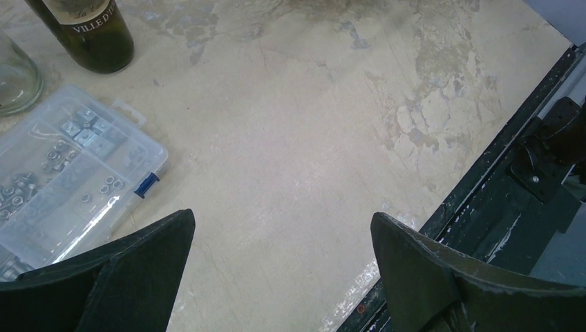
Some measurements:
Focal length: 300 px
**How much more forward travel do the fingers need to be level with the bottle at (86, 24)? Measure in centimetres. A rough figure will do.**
23

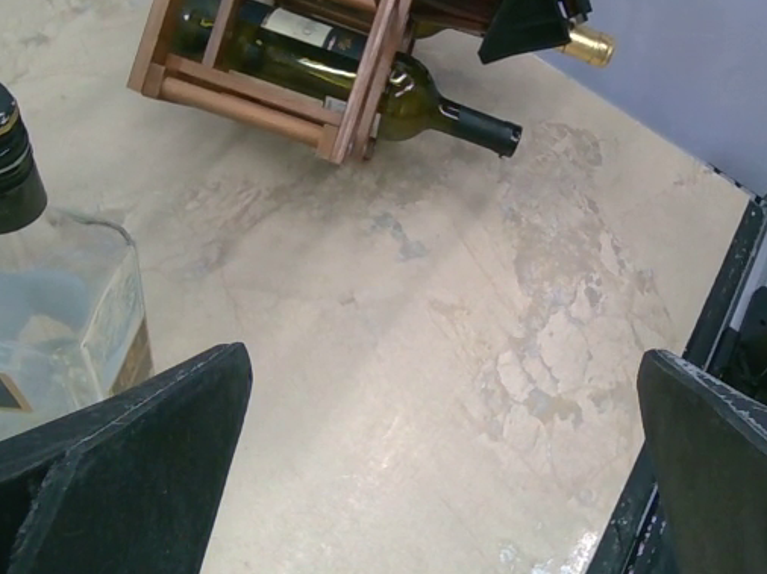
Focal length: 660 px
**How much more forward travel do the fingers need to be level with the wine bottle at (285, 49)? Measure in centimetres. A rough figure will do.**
33

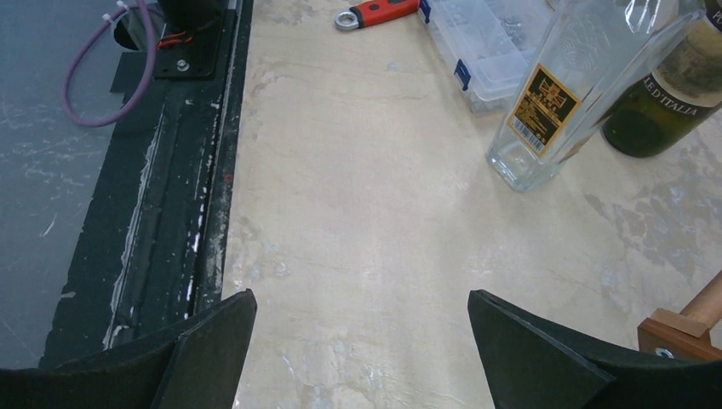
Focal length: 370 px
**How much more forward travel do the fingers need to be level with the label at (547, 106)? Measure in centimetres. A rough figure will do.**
18

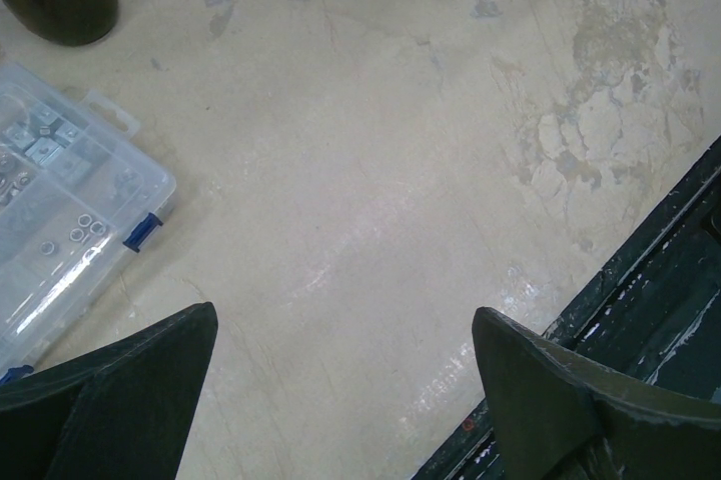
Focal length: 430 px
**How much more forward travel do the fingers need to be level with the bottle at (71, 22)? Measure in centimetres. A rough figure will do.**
24

